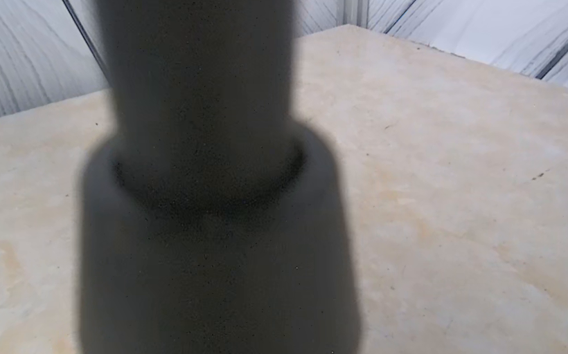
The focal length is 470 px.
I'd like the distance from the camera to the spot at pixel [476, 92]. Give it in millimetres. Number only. 485
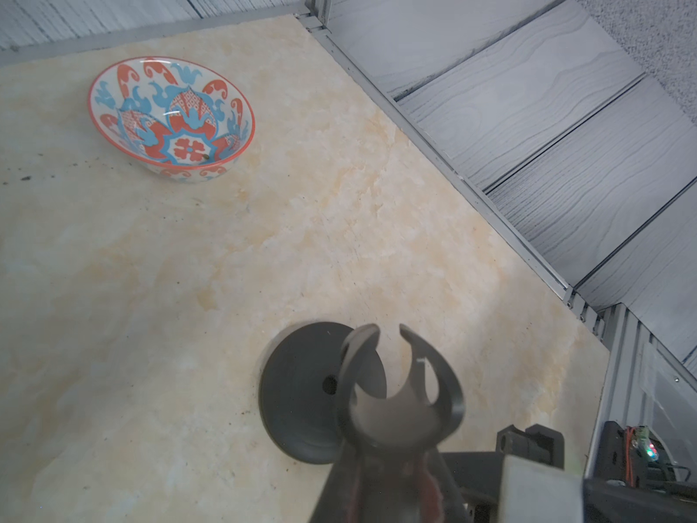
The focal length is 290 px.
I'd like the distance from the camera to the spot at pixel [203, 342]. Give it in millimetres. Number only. 260
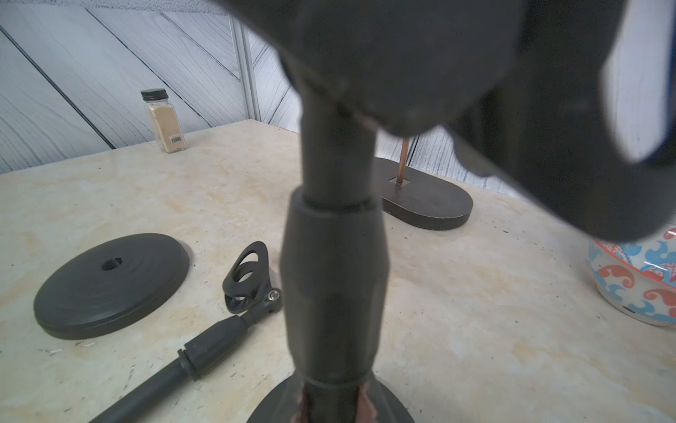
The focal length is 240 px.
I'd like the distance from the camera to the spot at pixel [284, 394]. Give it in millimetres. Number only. 72
